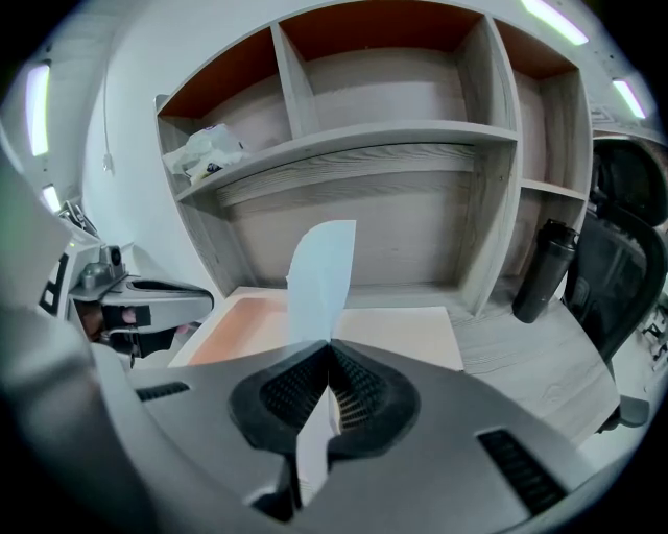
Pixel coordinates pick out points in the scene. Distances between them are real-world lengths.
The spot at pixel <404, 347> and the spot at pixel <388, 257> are 21.0 centimetres apart.
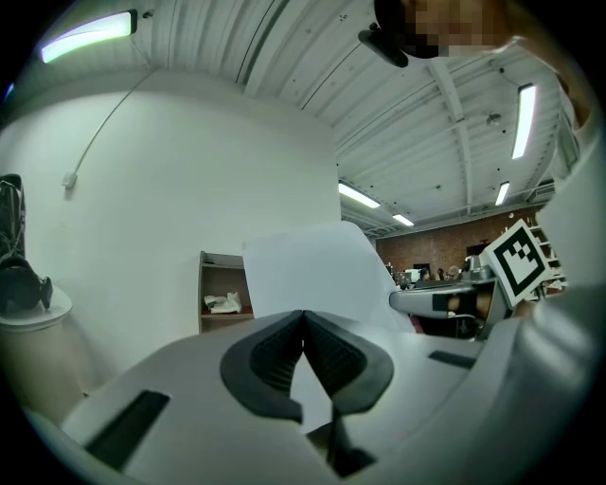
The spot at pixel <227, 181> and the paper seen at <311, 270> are 82.1 centimetres apart.
